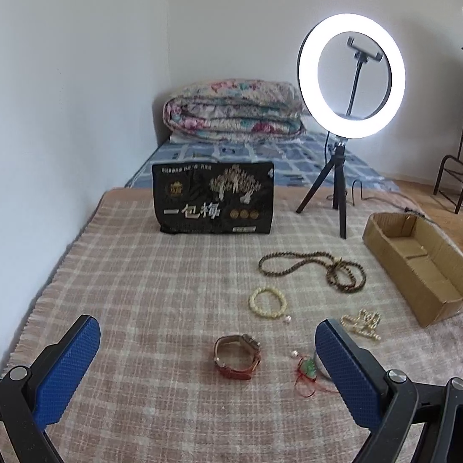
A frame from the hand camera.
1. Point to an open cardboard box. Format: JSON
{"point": [424, 266]}
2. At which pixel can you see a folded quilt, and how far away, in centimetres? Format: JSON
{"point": [233, 109], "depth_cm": 114}
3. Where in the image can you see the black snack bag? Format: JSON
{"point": [215, 198]}
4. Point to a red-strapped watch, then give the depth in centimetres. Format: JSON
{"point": [237, 357], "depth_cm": 31}
